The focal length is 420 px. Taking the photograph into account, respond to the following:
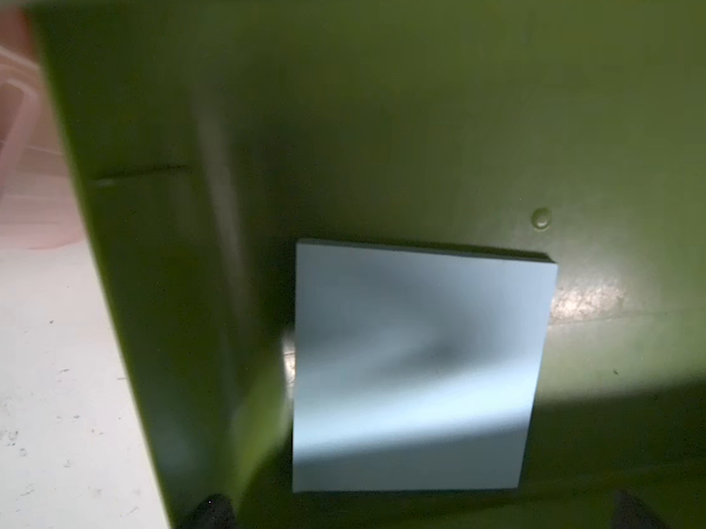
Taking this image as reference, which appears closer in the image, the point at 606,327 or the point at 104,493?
the point at 606,327

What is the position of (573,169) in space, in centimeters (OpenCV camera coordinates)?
(6.4, -2.6, 11.5)

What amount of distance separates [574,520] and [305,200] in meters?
0.125

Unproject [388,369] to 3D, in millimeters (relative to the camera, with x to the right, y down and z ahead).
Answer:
(12, 30, 129)

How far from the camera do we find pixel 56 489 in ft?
0.742

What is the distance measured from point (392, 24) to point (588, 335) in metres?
0.104

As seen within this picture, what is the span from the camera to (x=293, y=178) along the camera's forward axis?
122 mm

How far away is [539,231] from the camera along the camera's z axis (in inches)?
4.73

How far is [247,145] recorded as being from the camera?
4.75 inches

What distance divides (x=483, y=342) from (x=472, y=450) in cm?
3.5

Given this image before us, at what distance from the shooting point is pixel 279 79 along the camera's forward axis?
0.117 m

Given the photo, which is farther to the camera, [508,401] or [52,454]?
[52,454]

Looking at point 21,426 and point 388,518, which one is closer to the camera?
point 388,518

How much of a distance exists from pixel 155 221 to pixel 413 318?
0.068m

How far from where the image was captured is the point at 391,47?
0.113 m

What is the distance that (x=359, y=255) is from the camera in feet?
0.399

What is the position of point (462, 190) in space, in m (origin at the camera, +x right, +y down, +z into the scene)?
(0.032, -0.020, 0.119)

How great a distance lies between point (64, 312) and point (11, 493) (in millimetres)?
85

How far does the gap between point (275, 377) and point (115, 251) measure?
61mm

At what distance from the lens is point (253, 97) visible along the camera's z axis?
0.118 meters

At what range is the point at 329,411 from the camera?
0.437ft
